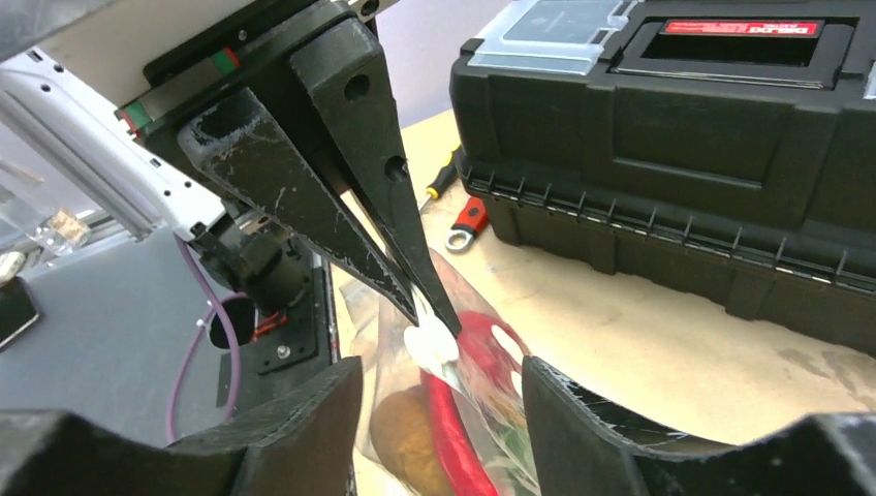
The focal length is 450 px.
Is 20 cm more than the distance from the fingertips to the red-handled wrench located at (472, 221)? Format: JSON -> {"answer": false}
